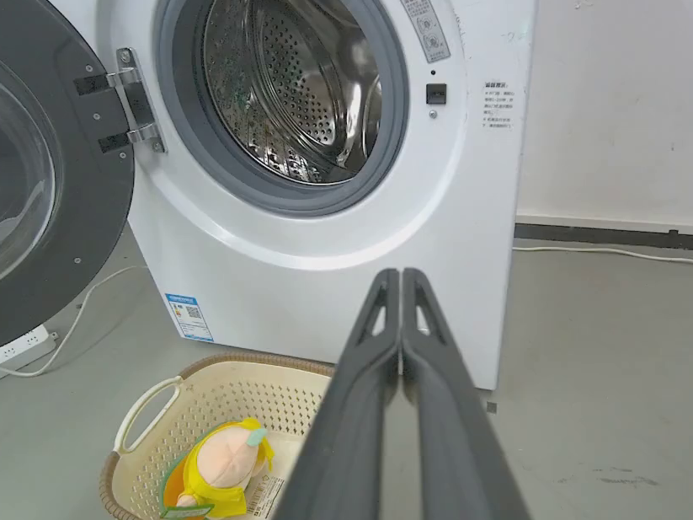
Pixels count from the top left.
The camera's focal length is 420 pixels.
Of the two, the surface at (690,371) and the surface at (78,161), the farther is the surface at (690,371).
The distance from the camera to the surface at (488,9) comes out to 0.37 meters.
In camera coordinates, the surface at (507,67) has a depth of 0.39 meters.
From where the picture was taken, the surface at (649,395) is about 0.62 meters away.
